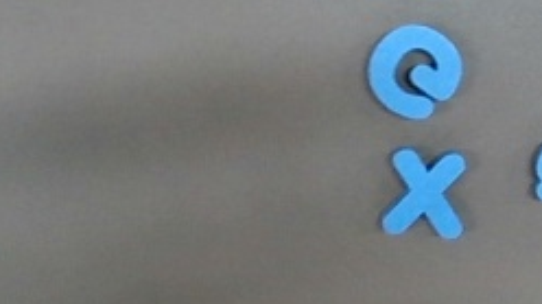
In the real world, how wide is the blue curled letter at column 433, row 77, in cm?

Probably around 3.3 cm.

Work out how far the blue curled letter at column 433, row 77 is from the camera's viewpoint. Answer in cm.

That's 29.9 cm.

